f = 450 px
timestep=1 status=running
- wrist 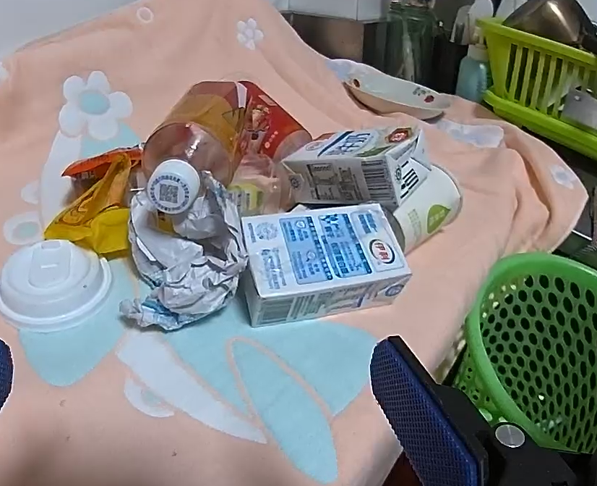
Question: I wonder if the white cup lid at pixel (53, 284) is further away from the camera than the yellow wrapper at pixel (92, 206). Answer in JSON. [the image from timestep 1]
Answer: {"estimate": false}

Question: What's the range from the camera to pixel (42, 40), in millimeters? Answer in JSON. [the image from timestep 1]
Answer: {"estimate_mm": 454}

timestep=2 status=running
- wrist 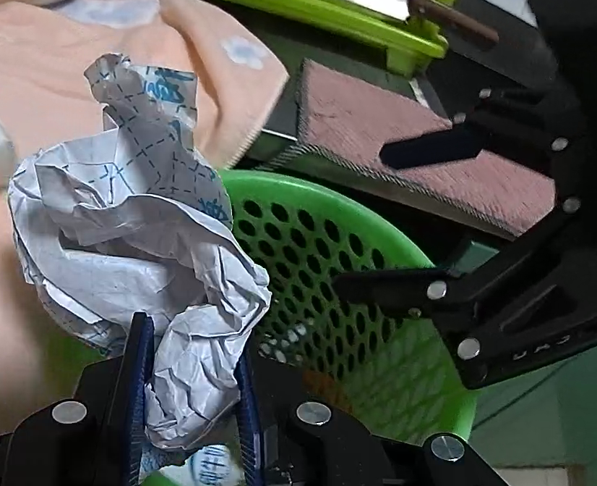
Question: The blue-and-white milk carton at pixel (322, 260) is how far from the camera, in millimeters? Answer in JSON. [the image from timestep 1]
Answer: {"estimate_mm": 289}

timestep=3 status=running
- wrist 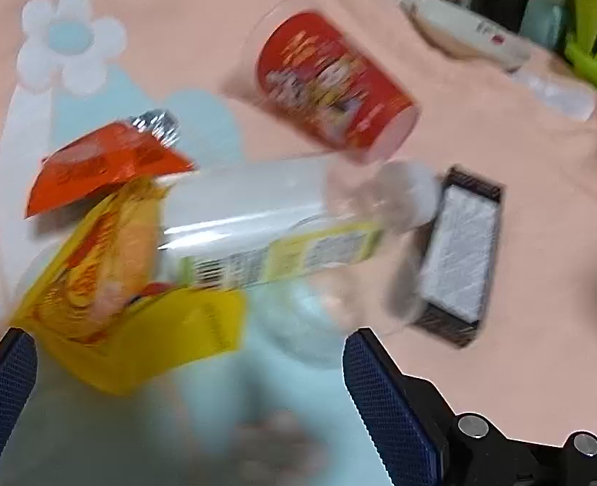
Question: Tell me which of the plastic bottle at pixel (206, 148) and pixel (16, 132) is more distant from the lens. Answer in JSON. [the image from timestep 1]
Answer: {"estimate": "pixel (16, 132)"}

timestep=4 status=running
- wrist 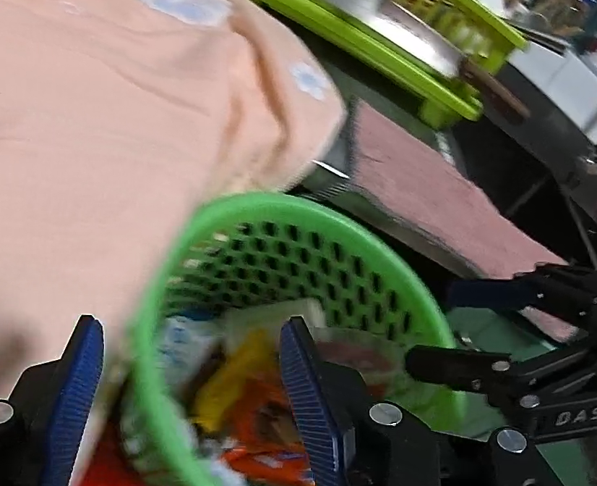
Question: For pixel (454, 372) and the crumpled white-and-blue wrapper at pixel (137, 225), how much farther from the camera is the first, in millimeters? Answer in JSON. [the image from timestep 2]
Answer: {"estimate_mm": 183}

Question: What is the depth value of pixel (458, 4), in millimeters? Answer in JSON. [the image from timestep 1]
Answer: {"estimate_mm": 834}

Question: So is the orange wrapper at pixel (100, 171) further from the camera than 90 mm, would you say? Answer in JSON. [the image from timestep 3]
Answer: {"estimate": true}

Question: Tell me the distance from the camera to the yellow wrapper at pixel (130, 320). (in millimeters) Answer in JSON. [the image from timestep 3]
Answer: {"estimate_mm": 158}

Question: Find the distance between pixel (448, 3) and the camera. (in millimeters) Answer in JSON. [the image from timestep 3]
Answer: {"estimate_mm": 565}

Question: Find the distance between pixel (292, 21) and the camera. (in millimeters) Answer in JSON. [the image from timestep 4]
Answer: {"estimate_mm": 547}

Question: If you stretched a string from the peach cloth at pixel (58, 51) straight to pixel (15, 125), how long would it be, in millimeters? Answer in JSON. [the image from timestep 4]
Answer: {"estimate_mm": 93}

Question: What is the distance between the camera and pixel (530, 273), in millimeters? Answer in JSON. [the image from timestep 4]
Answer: {"estimate_mm": 262}

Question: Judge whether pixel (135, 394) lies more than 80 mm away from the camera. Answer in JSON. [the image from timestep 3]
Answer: {"estimate": true}

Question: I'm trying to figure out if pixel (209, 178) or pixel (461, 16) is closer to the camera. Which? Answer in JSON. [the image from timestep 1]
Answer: {"estimate": "pixel (209, 178)"}

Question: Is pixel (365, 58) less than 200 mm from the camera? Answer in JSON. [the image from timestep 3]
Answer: {"estimate": false}

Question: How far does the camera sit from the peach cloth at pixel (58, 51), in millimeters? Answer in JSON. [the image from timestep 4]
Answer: {"estimate_mm": 273}

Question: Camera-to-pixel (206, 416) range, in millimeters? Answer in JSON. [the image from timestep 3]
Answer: {"estimate_mm": 179}

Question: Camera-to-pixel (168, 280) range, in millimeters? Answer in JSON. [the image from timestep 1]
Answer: {"estimate_mm": 253}

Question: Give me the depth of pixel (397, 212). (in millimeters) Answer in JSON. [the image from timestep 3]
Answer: {"estimate_mm": 250}

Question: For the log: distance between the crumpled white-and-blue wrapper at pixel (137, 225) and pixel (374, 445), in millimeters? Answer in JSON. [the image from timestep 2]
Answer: {"estimate_mm": 80}

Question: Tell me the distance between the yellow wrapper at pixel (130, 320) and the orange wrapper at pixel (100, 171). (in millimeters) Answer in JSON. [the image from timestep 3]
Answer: {"estimate_mm": 82}

